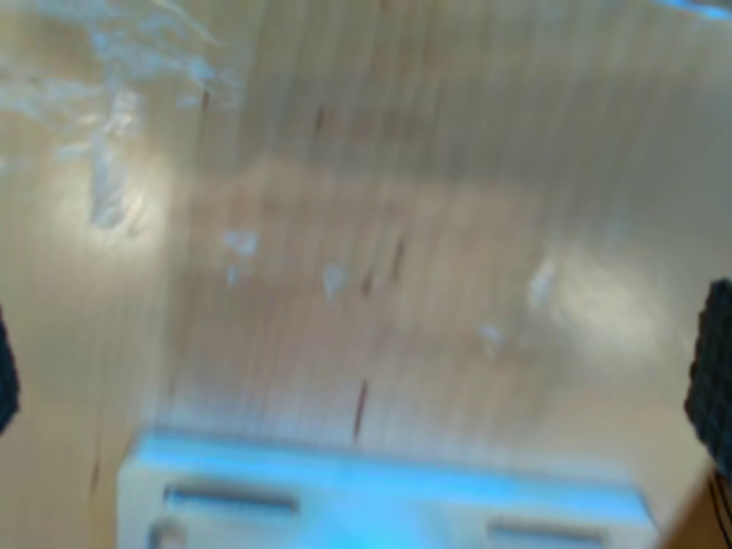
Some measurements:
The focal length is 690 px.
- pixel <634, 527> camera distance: 19 centimeters
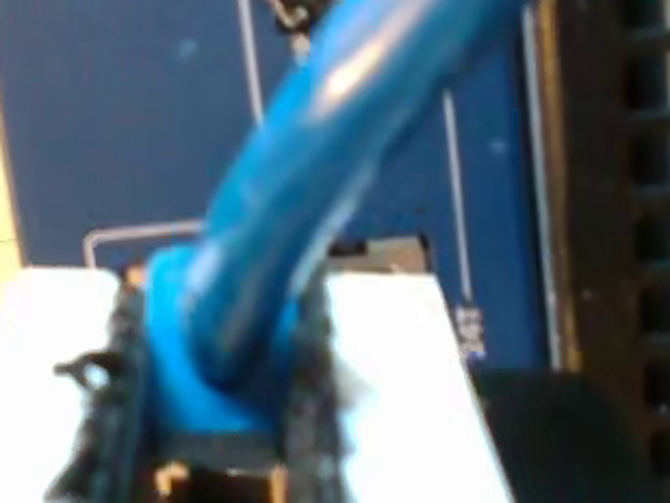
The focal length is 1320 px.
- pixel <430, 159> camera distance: 11 centimeters
